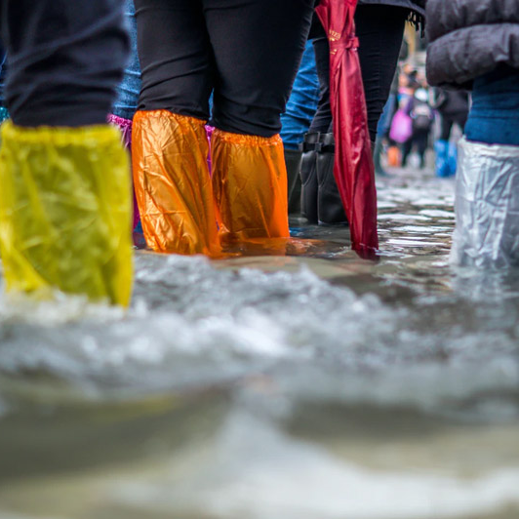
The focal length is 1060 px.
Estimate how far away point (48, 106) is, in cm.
154.4
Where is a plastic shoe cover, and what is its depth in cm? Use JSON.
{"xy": [63, 211], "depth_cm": 151.4}
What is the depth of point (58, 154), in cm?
151.6
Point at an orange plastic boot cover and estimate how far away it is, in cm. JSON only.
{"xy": [174, 182], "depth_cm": 213.9}
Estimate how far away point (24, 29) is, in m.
1.574
